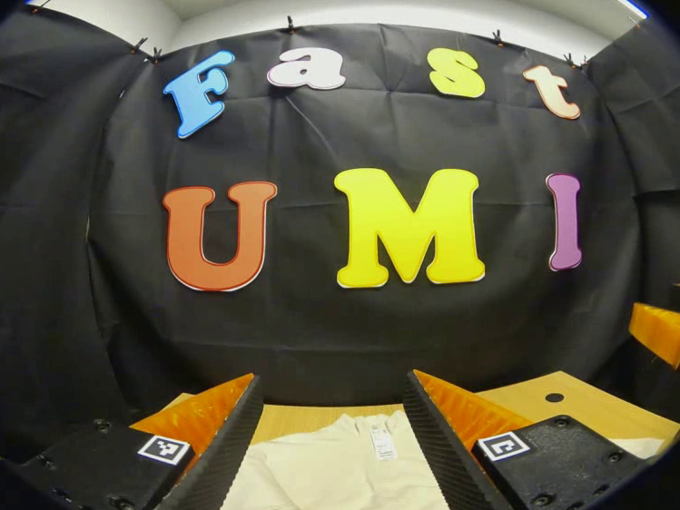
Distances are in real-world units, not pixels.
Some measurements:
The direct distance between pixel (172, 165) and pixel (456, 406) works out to 830 millimetres.
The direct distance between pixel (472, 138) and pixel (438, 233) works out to 318 millimetres.
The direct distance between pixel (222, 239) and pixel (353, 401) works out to 556 millimetres.
